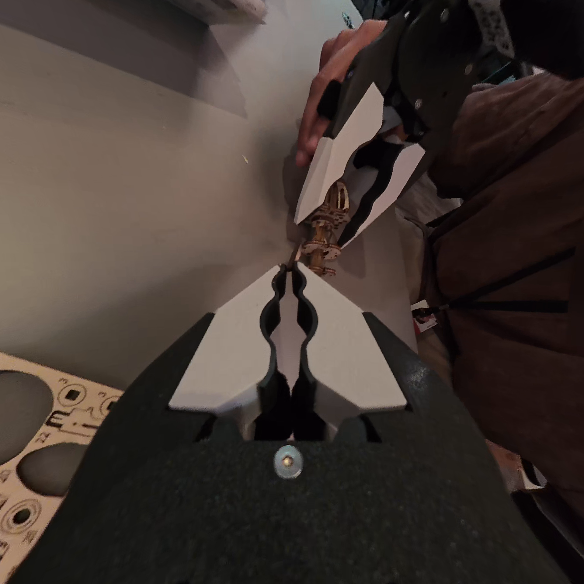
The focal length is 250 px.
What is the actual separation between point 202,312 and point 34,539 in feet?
0.369

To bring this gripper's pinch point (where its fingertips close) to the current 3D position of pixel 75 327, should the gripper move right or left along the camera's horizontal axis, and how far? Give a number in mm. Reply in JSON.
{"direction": "left", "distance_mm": 105}

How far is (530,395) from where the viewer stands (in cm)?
31.4

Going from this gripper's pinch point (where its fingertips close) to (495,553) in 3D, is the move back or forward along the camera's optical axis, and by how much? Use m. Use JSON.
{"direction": "back", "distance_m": 0.114}

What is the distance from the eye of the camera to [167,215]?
0.518ft

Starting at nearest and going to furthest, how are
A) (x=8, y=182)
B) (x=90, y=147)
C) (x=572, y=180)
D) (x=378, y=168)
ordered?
(x=8, y=182) < (x=90, y=147) < (x=378, y=168) < (x=572, y=180)

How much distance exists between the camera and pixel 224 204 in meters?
0.187

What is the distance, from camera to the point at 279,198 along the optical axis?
0.742 feet

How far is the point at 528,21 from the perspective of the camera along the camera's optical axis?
4.64 inches

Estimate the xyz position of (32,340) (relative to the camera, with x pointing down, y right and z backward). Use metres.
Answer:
(0.021, -0.115, -0.108)

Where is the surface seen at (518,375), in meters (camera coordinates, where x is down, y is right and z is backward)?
(0.112, 0.305, -0.330)

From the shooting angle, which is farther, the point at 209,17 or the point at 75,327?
the point at 209,17

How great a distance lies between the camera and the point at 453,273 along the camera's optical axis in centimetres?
42.9

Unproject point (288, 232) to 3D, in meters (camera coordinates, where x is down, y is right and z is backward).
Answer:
(-0.055, -0.003, -0.225)

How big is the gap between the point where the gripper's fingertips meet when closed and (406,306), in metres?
0.249

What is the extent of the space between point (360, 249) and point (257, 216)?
0.475ft

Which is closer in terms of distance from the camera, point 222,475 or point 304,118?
point 222,475

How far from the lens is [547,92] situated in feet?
1.036

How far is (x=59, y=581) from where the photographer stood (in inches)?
1.44

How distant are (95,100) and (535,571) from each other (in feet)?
0.808

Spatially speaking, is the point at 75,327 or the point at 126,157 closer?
the point at 75,327

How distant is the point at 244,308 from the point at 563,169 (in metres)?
0.433

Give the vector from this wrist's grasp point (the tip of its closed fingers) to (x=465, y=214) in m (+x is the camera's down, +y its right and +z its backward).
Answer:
(-0.118, 0.296, -0.265)

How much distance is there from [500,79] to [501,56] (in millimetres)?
590

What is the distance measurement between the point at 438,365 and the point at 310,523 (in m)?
0.474

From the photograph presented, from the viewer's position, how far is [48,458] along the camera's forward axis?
0.103 meters

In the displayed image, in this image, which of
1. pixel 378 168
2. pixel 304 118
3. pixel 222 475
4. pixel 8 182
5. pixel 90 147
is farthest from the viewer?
pixel 378 168
